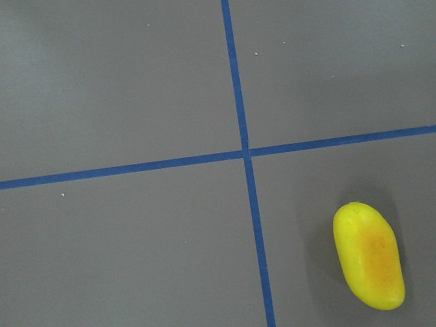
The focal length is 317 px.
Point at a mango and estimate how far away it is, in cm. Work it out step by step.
Pixel: (368, 254)
Endpoints: (355, 201), (382, 309)
Size in the image = √((382 − 355)² + (309 − 201)²) = 111 px
Actual size ≈ 11.5 cm
Distance from the camera = focal length × actual size / size in the image = 317 × 11.5 / 111 = 32.8 cm
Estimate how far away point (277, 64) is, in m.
0.405
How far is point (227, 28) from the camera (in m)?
0.410
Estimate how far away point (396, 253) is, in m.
0.335
